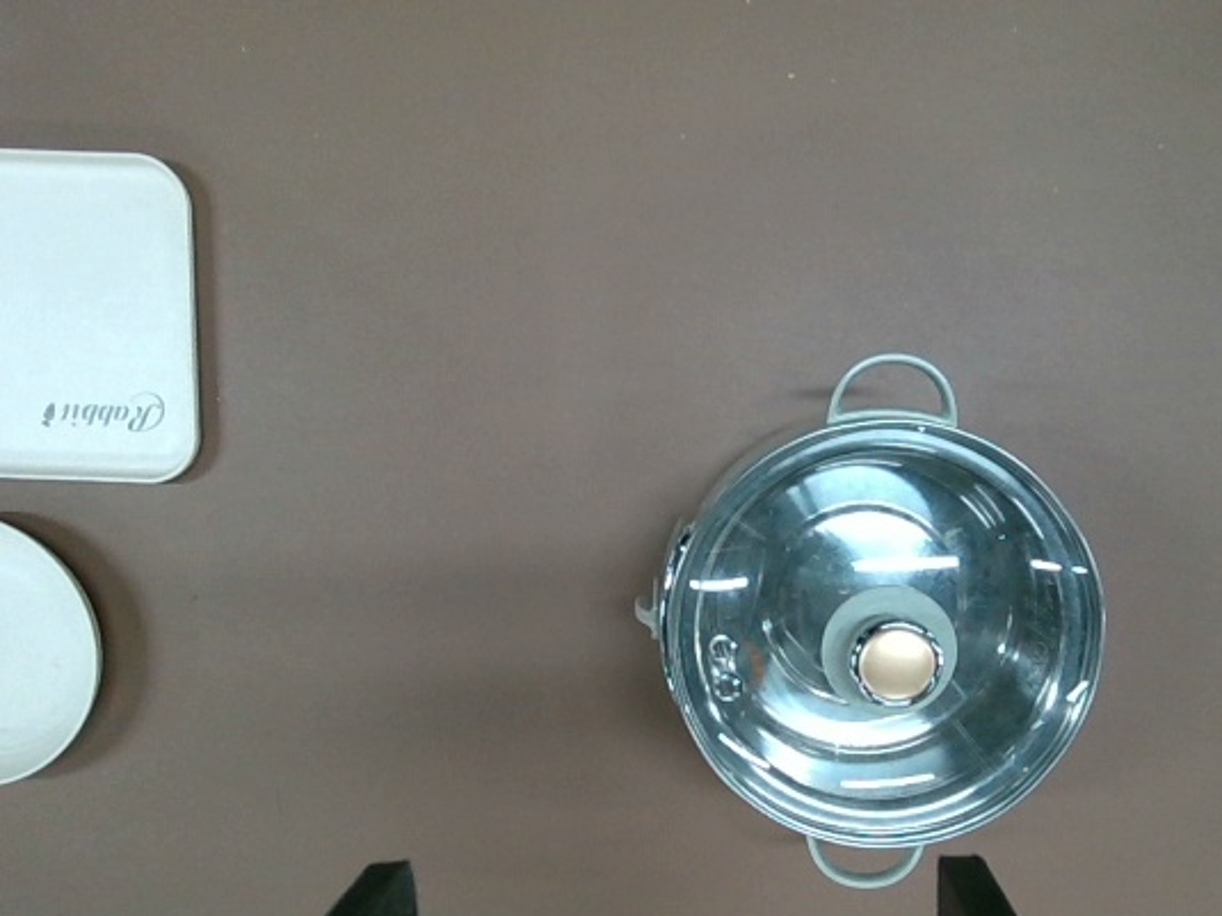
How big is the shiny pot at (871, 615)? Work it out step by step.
Actual size ~ 24.3 cm
Edges: (732, 468), (1028, 788)
Apparent size = sqrt((1028 - 732)**2 + (788 - 468)**2) = 436 px
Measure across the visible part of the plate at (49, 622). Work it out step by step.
Actual size ~ 14.8 cm
Edges: (50, 553), (50, 761)
Apparent size = 761 - 553 = 208 px
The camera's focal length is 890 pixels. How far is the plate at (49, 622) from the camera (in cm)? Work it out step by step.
Distance = focal length * actual size / apparent size = 890 * 14.8 / 208 = 63.3 cm
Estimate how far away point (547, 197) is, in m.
0.590
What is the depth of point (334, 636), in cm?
62.9
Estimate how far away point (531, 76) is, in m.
0.581
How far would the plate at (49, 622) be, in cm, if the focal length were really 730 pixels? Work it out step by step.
Distance = focal length * actual size / apparent size = 730 * 14.8 / 208 = 51.9 cm
